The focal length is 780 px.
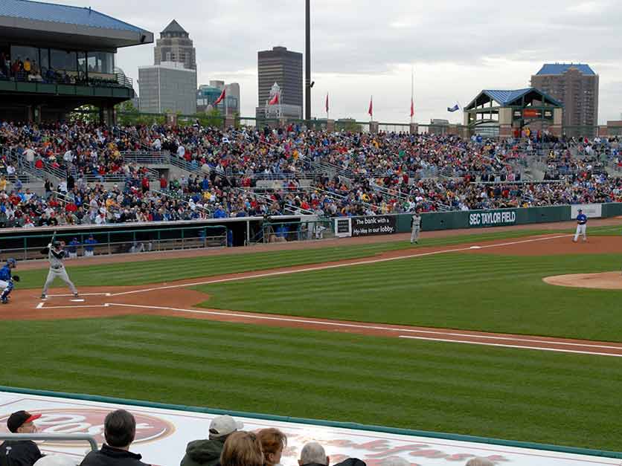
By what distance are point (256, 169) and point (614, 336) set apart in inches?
1333

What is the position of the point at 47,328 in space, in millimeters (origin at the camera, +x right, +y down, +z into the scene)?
(-5659, 2066, 16527)

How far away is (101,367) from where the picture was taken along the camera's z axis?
12.7m

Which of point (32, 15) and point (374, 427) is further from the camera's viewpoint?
point (32, 15)

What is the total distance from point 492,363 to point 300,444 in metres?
5.45

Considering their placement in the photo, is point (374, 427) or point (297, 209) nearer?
point (374, 427)

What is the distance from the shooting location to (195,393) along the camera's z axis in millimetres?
10890

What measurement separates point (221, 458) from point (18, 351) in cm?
1025

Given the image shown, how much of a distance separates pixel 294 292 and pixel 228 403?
11428 millimetres

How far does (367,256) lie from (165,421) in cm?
2398

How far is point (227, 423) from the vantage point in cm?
620

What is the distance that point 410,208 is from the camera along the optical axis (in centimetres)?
4838

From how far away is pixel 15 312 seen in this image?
1896cm

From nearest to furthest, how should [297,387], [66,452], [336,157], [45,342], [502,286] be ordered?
[66,452]
[297,387]
[45,342]
[502,286]
[336,157]

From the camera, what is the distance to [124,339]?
1516cm

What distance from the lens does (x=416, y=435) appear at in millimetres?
8417

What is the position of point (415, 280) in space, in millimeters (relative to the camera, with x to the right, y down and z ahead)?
(3201, 1460, 23914)

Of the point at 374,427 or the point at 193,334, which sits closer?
the point at 374,427

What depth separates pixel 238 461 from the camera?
4785 mm

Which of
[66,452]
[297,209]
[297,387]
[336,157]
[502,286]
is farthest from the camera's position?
[336,157]

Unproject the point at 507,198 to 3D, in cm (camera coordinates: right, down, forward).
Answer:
(1385, -246, 5517)

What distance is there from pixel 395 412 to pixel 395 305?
919 cm

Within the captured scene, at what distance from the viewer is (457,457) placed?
765 centimetres
